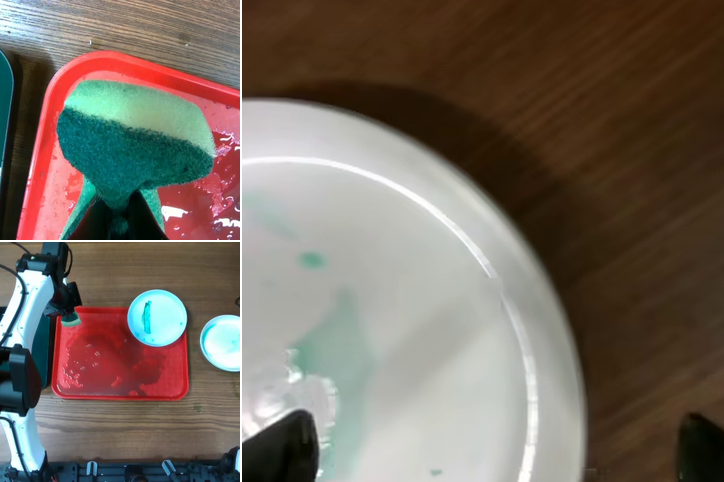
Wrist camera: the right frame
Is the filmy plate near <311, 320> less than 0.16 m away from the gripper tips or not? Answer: Yes.
